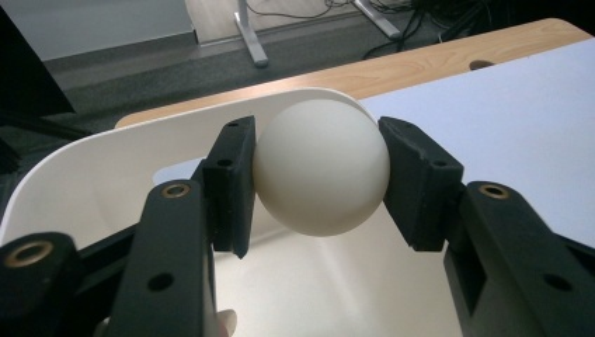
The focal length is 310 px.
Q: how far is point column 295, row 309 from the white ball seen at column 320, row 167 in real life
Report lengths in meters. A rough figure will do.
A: 0.19 meters
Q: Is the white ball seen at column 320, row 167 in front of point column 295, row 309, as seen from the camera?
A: Yes
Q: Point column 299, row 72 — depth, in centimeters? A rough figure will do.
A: 157 centimeters
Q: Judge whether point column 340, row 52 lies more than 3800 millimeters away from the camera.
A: No
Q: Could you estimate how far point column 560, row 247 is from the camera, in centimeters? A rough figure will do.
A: 6 centimeters
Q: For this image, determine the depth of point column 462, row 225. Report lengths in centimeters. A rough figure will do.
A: 8 centimeters
